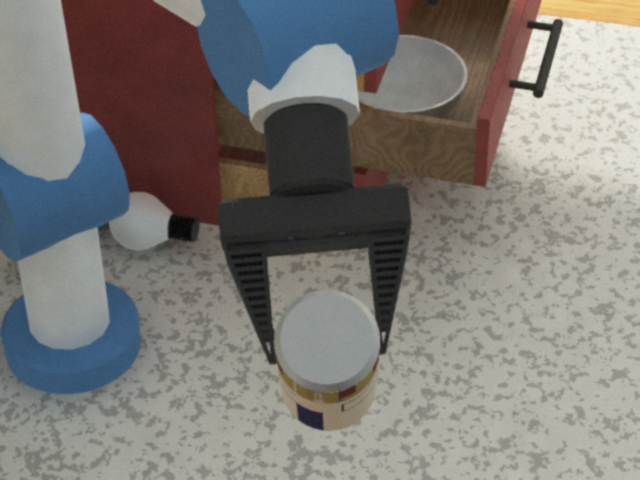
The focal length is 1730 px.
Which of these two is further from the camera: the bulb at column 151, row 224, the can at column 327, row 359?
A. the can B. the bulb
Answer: B. the bulb
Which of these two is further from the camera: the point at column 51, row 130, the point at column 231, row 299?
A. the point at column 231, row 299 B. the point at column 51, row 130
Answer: A. the point at column 231, row 299
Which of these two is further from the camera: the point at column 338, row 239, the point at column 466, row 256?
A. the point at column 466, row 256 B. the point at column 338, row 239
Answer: A. the point at column 466, row 256
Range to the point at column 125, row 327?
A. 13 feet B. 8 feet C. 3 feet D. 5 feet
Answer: D. 5 feet
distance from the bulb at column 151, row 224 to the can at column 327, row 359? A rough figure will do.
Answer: 2 feet
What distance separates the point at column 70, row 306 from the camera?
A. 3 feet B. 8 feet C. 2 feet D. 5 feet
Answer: D. 5 feet
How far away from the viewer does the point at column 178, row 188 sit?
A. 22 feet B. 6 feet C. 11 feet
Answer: B. 6 feet
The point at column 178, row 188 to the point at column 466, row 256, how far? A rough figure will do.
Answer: 1 foot
